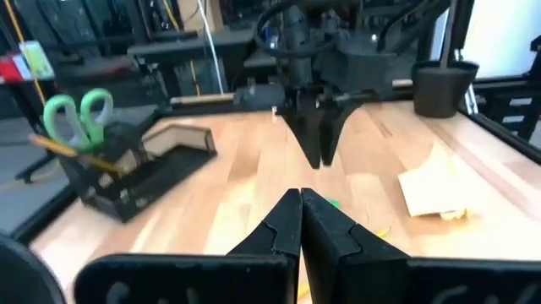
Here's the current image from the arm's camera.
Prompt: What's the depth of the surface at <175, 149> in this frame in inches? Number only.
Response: 21.4

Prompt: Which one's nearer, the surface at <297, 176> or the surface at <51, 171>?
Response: surface at <297, 176>

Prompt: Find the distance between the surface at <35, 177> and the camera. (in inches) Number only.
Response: 86.2

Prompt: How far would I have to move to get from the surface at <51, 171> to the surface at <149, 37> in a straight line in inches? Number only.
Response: 76.7

